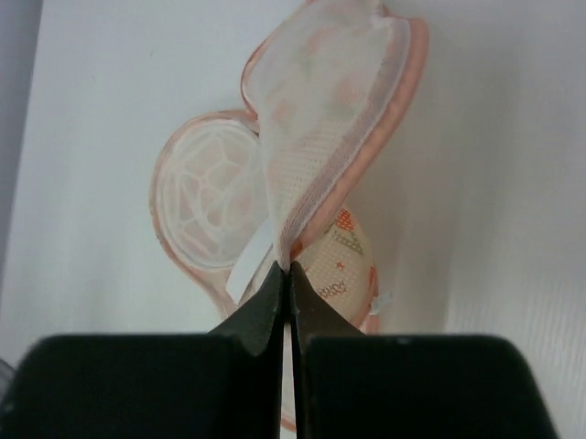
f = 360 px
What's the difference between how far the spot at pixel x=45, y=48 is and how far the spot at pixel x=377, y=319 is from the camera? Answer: 33.0 centimeters
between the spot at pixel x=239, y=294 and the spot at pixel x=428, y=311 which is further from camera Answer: the spot at pixel x=239, y=294
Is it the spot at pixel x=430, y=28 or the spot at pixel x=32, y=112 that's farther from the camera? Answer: the spot at pixel x=32, y=112
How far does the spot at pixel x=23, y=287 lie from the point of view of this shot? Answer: 58.5 centimeters
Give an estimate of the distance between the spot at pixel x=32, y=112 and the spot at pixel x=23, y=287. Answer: 30.2 centimeters
